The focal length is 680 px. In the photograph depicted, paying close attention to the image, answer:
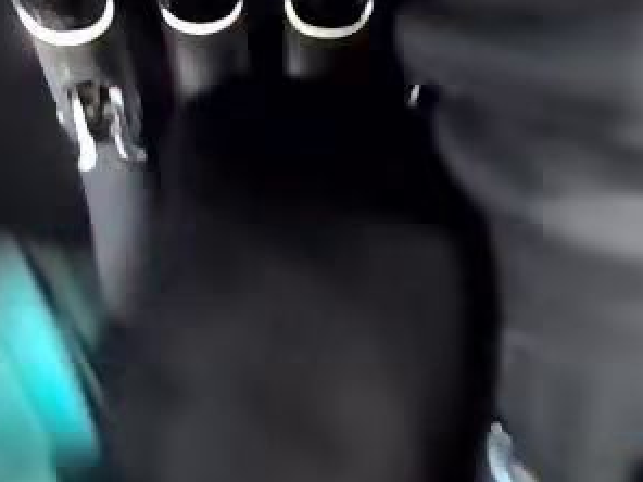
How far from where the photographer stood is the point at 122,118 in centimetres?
11.6

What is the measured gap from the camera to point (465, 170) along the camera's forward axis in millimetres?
70

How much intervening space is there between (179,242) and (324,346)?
3.0cm

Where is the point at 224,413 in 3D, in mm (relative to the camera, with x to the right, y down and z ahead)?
(-12, 21, 82)

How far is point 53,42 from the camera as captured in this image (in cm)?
10.3

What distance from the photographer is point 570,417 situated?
77mm

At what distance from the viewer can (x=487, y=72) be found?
0.062 m

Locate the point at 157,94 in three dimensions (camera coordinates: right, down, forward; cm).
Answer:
(-2.9, -2.6, 11.6)

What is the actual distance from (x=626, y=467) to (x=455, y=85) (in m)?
0.047

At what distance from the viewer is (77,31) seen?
102mm

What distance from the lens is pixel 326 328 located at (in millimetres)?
84

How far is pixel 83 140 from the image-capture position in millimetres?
116

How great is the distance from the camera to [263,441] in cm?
8.0

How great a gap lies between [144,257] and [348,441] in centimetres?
4.4

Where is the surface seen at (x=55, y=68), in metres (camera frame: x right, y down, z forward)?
(-0.043, -0.028, 0.107)
